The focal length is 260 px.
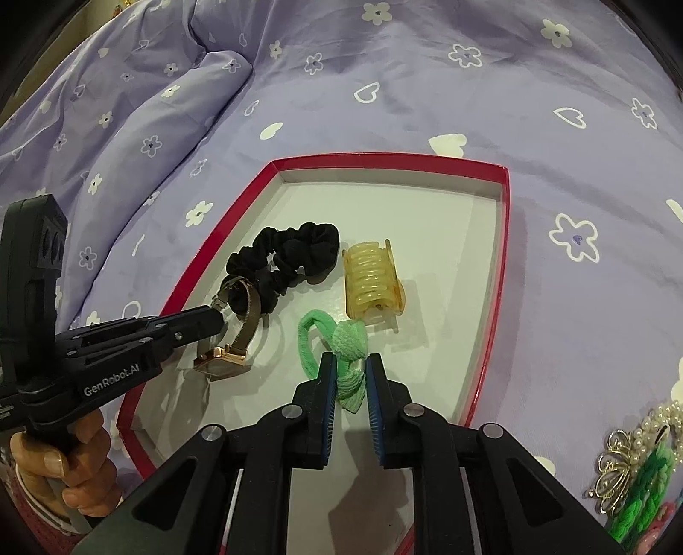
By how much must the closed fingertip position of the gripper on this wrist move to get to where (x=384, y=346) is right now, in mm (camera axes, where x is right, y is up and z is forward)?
(19, 8, 6)

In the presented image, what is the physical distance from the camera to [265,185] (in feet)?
0.76

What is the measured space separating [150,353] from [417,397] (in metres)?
0.13

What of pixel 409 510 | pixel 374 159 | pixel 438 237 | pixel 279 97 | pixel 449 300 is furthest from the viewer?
pixel 279 97

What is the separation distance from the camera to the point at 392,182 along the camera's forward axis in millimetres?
193

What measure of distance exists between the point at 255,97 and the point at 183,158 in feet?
0.62

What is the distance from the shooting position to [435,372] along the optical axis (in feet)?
0.39

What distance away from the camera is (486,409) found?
0.10 metres

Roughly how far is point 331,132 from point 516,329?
0.27 meters

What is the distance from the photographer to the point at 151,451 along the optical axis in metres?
0.13

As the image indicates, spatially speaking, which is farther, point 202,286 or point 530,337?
point 202,286

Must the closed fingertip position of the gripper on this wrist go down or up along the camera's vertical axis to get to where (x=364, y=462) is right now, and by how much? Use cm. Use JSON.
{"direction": "down", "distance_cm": 4.5}

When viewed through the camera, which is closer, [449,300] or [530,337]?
[530,337]

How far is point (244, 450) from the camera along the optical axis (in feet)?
0.20

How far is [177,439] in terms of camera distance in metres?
0.14

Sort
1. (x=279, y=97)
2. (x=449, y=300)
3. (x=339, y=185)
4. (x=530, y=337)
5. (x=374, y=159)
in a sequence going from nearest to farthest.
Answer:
(x=530, y=337), (x=449, y=300), (x=374, y=159), (x=339, y=185), (x=279, y=97)

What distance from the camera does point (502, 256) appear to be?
11.1cm

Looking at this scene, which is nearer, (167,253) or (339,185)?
(339,185)

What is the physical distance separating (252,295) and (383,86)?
0.29 meters

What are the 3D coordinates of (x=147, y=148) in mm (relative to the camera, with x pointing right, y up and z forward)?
(-383, 276, 336)

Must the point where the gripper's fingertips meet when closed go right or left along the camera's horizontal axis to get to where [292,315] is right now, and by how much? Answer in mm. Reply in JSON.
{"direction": "left", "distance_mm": 36}

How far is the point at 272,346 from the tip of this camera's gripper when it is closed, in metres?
0.06

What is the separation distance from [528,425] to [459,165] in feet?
0.54

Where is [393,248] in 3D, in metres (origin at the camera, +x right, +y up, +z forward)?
(0.030, 0.028, 0.165)

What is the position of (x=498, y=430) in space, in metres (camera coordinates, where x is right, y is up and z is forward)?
(0.046, -0.042, 0.061)

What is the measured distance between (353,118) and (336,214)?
153mm

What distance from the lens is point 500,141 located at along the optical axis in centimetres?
17.6
